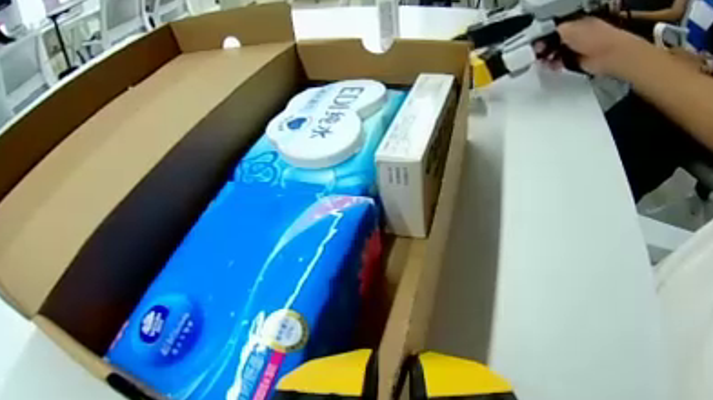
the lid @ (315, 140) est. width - 58 millimeters
